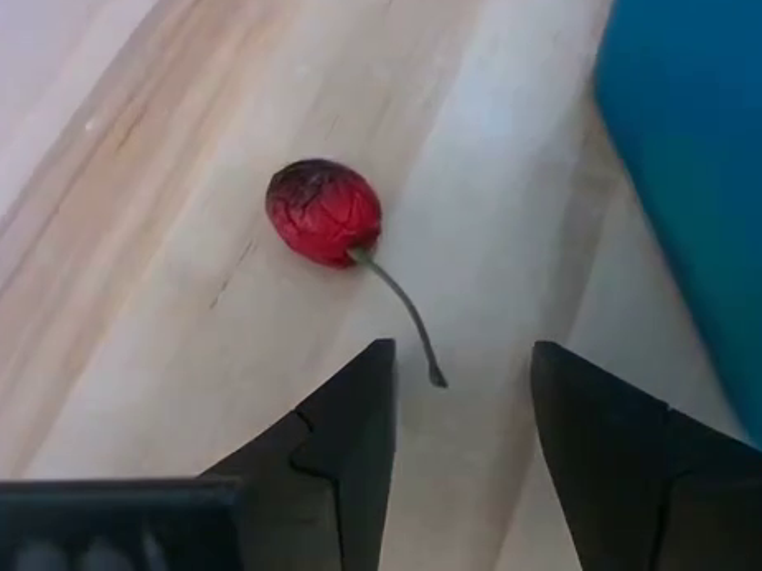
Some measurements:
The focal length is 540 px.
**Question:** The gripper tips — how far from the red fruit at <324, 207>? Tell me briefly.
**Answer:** 4.3 centimetres.

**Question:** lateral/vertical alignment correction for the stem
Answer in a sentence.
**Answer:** Go 2.4 centimetres left and 2.0 centimetres up.

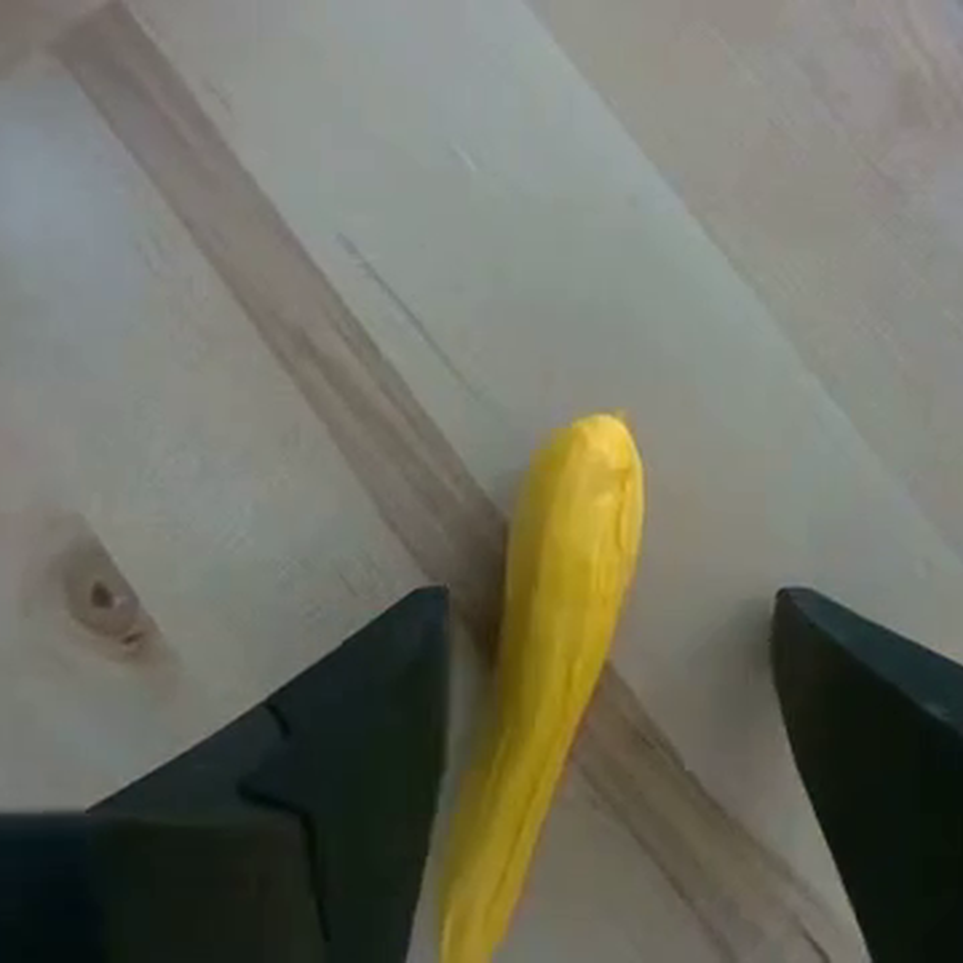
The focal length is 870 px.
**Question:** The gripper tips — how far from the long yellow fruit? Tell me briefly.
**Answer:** 2.5 centimetres.

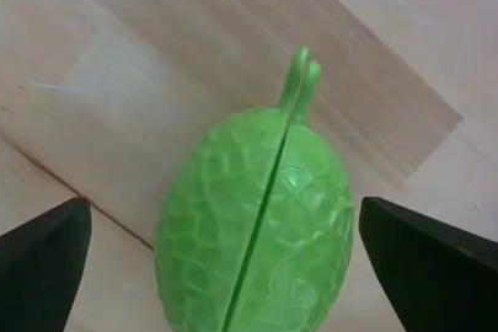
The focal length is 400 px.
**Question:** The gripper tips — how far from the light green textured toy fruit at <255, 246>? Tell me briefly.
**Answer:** 2.1 centimetres.

